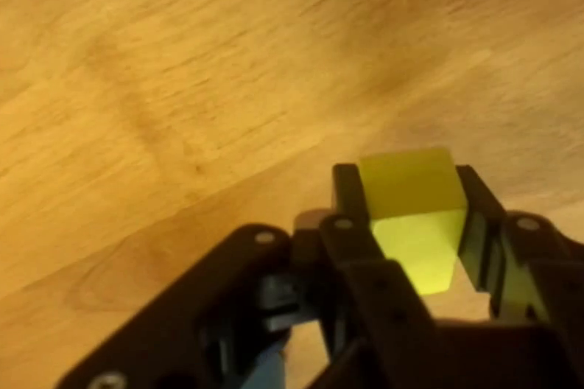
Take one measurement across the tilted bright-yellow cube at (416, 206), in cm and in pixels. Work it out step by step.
Real size ≈ 4.3 cm
Opposite edges: (405, 150), (434, 293)
Size in the image = sqrt((434 - 405)^2 + (293 - 150)^2) = 146 px
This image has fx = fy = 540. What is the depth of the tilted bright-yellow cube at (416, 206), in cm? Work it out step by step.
Depth = focal length * real size / size in the image = 540 * 4.3 / 146 = 15.9 cm
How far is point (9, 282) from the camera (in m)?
0.28
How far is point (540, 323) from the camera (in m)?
0.09
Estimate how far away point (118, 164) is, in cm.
22.4
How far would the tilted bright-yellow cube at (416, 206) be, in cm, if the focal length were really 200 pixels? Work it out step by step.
Depth = focal length * real size / size in the image = 200 * 4.3 / 146 = 5.9 cm
